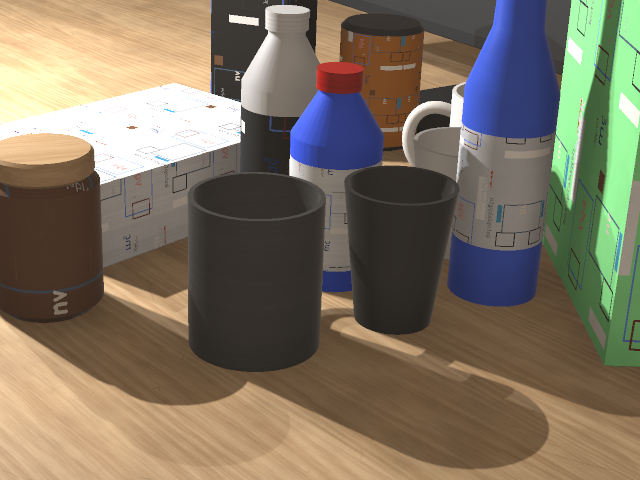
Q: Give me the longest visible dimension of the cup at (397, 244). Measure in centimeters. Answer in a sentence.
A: The length of the cup at (397, 244) is about 10.6 cm.
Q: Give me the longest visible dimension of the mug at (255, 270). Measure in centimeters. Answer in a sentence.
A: The length of the mug at (255, 270) is about 12.1 cm.
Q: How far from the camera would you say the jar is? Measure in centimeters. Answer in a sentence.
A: Along the camera's viewing axis, the jar is 68.6 cm out.
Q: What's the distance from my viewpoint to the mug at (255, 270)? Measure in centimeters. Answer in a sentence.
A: Measured from the camera, the mug at (255, 270) is 64.5 cm away.
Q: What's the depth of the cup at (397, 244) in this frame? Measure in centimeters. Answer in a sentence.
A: The estimated depth of the cup at (397, 244) from the camera is 68.8 cm.
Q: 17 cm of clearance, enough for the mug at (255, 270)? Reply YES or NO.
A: YES
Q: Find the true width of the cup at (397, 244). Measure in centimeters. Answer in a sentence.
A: The true width of the cup at (397, 244) is 5.8 cm.
